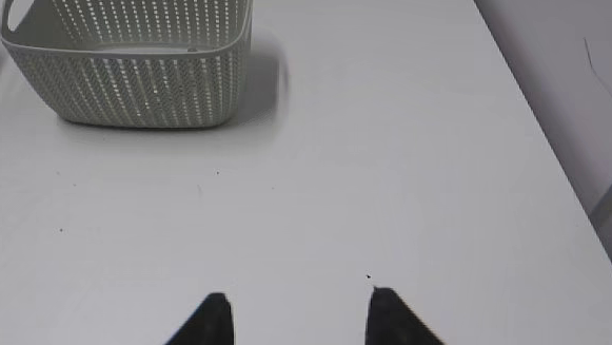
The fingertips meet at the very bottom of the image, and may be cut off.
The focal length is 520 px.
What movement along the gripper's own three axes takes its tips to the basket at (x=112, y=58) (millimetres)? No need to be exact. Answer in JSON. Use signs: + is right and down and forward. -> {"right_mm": -142, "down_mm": -23, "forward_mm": 325}
